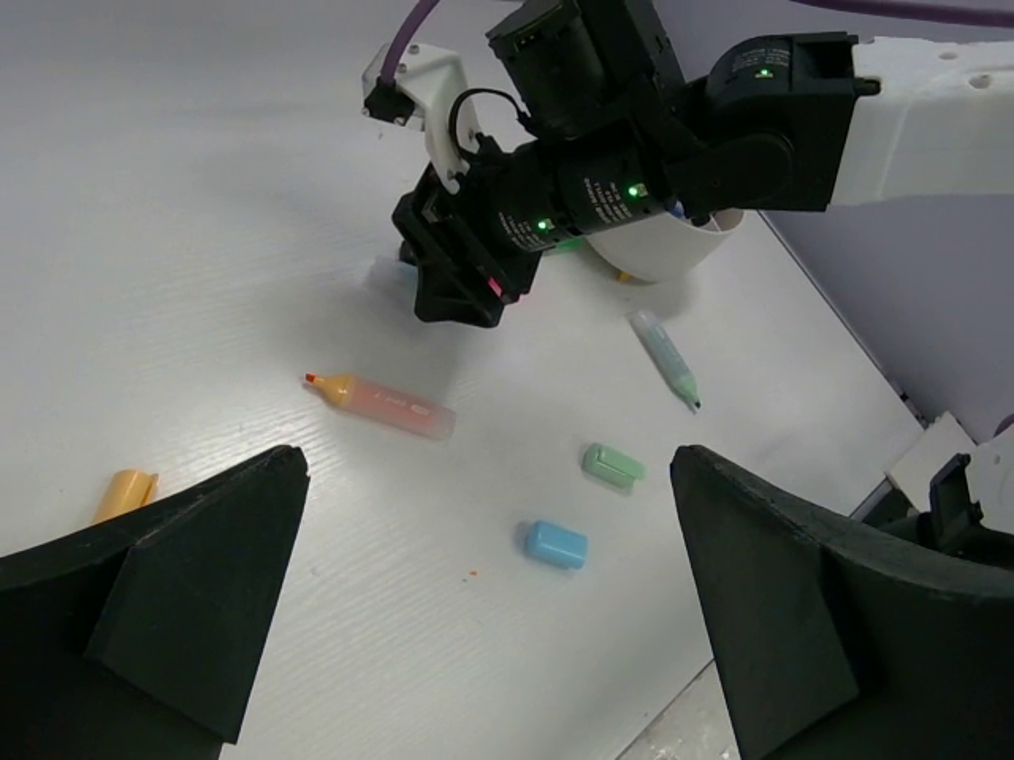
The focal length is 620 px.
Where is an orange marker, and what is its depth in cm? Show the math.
Position in the image: (360, 396)
Edges: (307, 379), (453, 427)
Apparent span = √((453 - 307)² + (427 - 379)²) = 154 px
Actual span ≈ 10.1 cm
Distance = focal length · actual span / apparent span = 620 · 10.1 / 154 = 40.7 cm
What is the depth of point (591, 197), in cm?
32.3
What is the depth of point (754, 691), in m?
0.10
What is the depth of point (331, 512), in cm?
37.3
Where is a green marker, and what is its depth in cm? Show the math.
Position in the image: (659, 347)
Edges: (639, 312), (698, 409)
Apparent span = √((698 - 639)² + (409 - 312)²) = 114 px
Actual span ≈ 10.4 cm
Distance = focal length · actual span / apparent span = 620 · 10.4 / 114 = 56.6 cm
